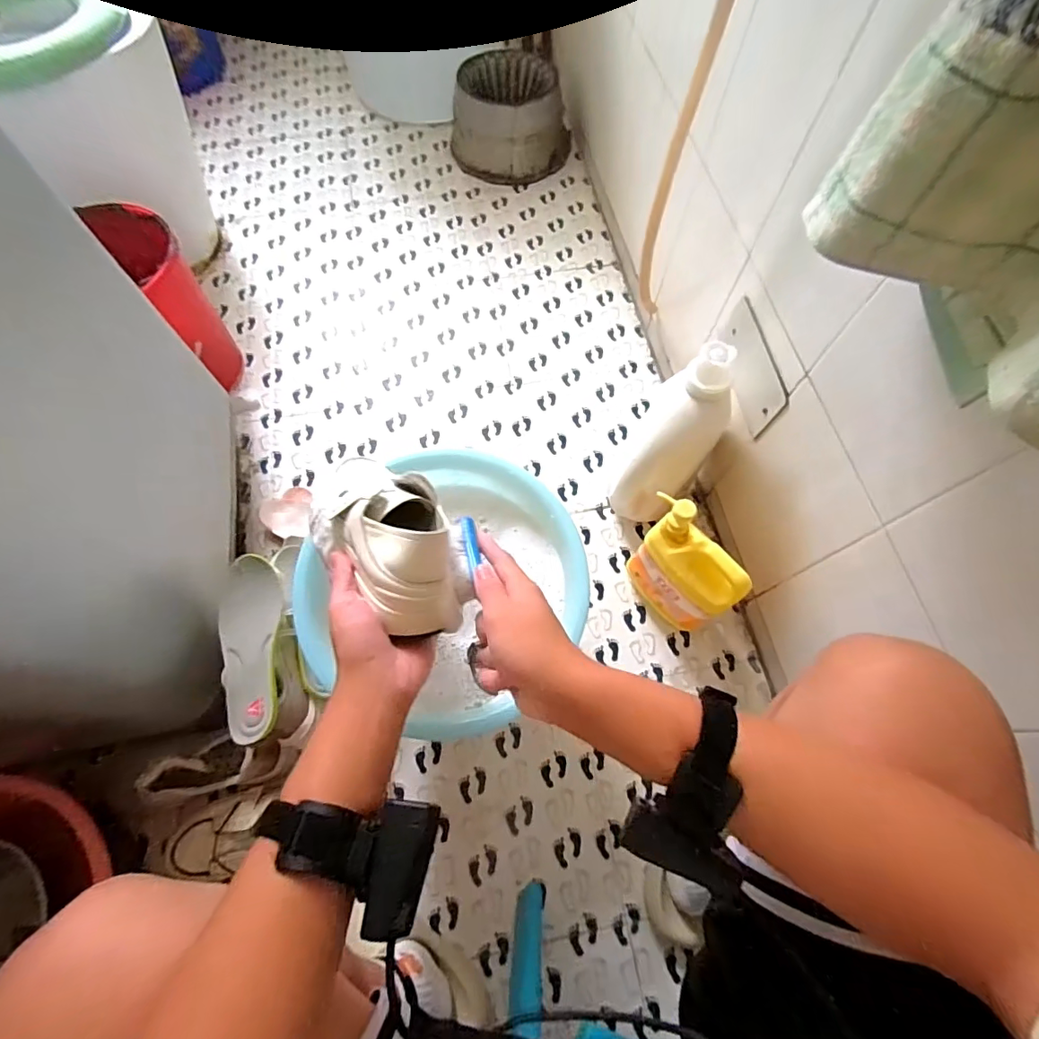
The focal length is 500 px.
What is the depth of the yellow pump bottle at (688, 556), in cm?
74.9
